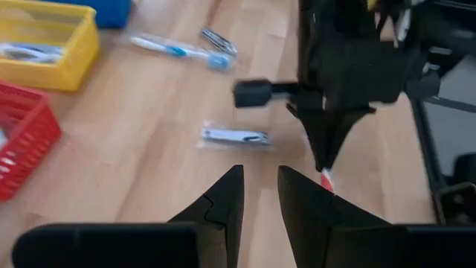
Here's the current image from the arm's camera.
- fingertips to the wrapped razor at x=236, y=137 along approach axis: 172 mm
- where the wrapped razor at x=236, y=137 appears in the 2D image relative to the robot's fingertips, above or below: above
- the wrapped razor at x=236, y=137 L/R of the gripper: left
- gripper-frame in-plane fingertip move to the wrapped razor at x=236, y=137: left by 15 mm; down by 44 mm
